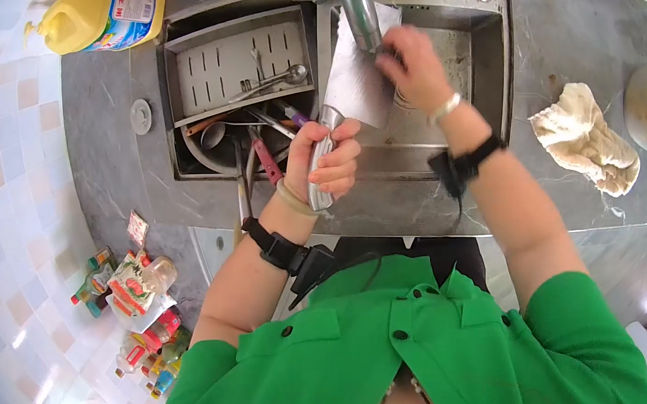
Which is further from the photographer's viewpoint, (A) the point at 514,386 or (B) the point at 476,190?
(B) the point at 476,190

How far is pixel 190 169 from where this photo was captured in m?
0.613

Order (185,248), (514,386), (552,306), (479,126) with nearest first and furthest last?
(514,386) → (552,306) → (479,126) → (185,248)

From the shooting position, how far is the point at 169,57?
20.68 inches

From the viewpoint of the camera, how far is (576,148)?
0.375m

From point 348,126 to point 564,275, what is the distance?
0.281m

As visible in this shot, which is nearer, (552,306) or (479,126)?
(552,306)

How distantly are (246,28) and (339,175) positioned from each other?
0.479m

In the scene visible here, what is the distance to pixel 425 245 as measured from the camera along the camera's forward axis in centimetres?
60.6

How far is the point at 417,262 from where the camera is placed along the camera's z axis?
0.421m

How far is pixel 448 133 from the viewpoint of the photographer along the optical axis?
319 mm

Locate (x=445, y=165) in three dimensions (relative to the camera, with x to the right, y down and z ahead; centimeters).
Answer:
(16.6, -4.9, 36.4)

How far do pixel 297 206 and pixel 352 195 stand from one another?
0.212 meters

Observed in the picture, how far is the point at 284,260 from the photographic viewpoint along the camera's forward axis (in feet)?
1.112

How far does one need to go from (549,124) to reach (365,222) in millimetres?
398

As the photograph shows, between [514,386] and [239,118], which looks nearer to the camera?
[514,386]

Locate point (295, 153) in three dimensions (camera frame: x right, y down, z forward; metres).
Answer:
(-0.033, -0.055, 0.324)

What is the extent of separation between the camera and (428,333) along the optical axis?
0.204 metres

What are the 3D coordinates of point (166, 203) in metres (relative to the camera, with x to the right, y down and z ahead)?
(-0.410, 0.009, 0.657)

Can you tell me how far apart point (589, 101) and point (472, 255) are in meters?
0.406

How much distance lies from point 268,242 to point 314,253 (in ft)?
0.190

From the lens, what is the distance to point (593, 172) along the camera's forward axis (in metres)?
0.349

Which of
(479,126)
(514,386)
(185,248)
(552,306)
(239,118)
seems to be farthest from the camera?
(185,248)
